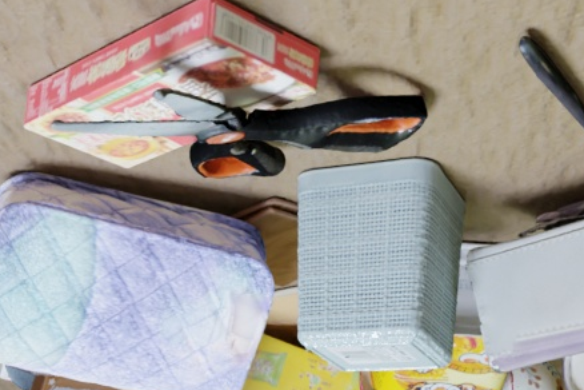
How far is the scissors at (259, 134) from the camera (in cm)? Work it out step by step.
Edges: (51, 127), (409, 137)
True span parallel to the image plane ≈ 18.0 cm
Span in pixels = √((409 − 51)² + (137 − 127)²) = 358 px
Focal length ≈ 1220 px
Distance = focal length × true span ÷ span in pixels = 1220 × 18.0 ÷ 358 = 61.3 cm
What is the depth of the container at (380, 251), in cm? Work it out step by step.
Edges: (380, 161), (380, 371)
True span parallel to the image plane ≈ 13.0 cm
Span in pixels = 371 − 161 = 210 px
Distance = focal length × true span ÷ span in pixels = 1220 × 13.0 ÷ 210 = 75.5 cm
